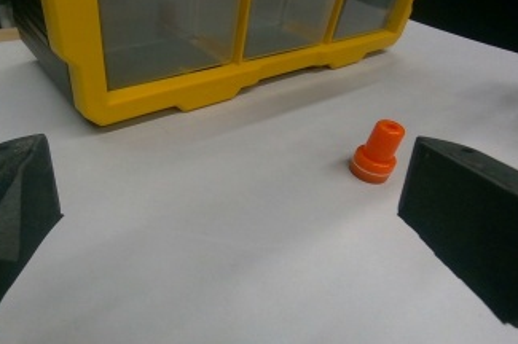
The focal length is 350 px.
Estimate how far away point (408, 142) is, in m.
0.27
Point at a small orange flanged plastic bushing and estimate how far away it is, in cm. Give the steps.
Pixel: (372, 163)
Edges: (364, 180), (393, 122)
Apparent size = sqrt((393 - 364)^2 + (180 - 122)^2) = 65 px
Real size: about 4.0 cm
Depth = focal length * real size / apparent size = 350 * 4.0 / 65 = 21.5 cm
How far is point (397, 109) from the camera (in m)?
0.32
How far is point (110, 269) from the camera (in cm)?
15.7
